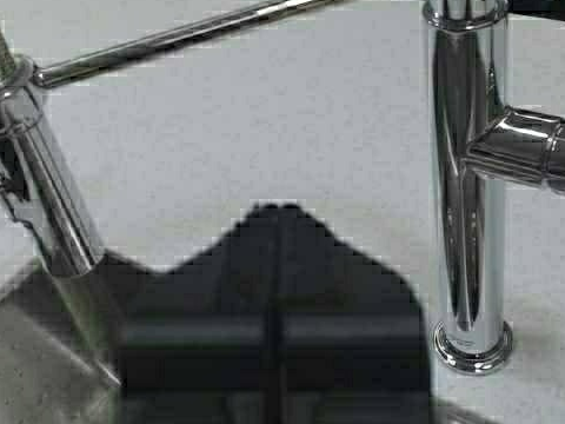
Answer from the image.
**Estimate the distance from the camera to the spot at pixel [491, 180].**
17.0 inches

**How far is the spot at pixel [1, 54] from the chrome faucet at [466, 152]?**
9.5 inches

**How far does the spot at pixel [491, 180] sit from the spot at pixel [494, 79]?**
2.7 inches

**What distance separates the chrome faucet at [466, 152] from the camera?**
16.2 inches

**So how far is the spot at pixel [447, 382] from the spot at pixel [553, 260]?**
5.5 inches

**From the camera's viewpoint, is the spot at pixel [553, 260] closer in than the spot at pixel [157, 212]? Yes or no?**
yes

